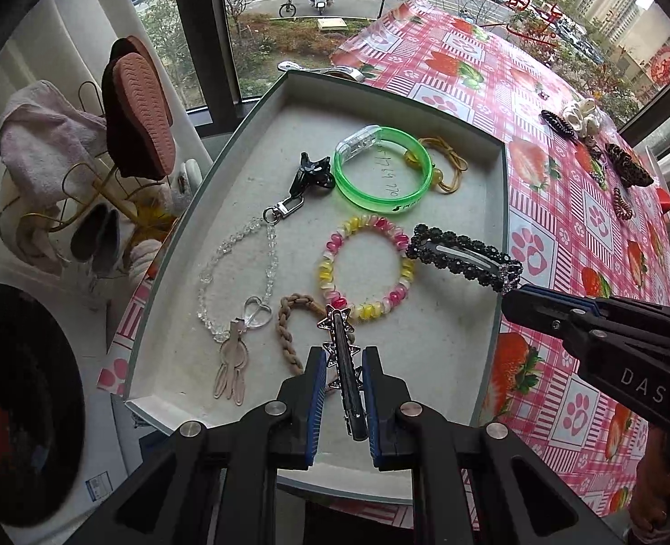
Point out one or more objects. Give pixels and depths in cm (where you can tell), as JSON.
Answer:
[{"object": "black beaded snap clip", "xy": [463, 255], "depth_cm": 16.8}, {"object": "star-studded hair clip", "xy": [341, 336], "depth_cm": 12.6}, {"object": "tray", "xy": [269, 110], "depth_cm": 20.8}, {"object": "green bangle", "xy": [382, 174]}]

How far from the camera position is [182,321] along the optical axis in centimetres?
16.9

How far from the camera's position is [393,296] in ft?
0.583

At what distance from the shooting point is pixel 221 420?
154mm

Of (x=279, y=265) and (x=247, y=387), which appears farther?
(x=279, y=265)

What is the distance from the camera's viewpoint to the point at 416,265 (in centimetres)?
19.2

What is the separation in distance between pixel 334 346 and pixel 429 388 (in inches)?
3.46

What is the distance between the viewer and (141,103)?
0.869 ft

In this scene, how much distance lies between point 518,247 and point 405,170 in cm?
12.2

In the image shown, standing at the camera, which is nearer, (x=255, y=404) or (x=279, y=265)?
(x=255, y=404)

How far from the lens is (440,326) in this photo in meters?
0.182

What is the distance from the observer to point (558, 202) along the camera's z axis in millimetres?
233

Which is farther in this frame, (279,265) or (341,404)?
(279,265)

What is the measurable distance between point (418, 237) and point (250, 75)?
187.0cm

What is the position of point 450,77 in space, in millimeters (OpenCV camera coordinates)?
(146, -255, 275)

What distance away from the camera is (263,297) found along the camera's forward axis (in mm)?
177

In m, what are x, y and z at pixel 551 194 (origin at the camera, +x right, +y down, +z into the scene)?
(0.241, -0.091, 0.235)

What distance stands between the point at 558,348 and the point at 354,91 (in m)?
0.296
